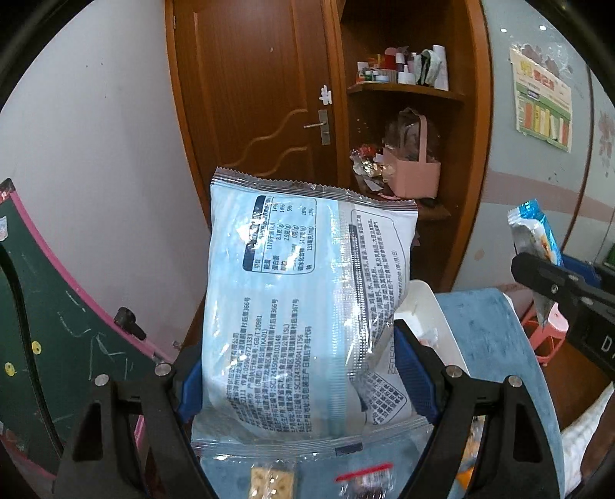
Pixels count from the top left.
The distance between the lens and the spot at pixel (132, 356) is 464 mm.
Of the spot at pixel (454, 171) and the spot at pixel (127, 309), the one farther from the camera is the spot at pixel (454, 171).
The picture puts the spot at pixel (374, 348) at a depth of 84 mm.
Measured from the camera, the spot at pixel (197, 247) is 1338 mm away.
